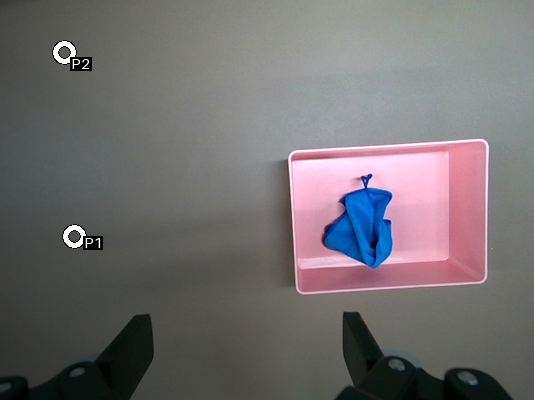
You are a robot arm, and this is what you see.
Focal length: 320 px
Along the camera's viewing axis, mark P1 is 0.641 m out.
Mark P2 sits 0.599 m from the camera.
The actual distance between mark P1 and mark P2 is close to 0.354 m.
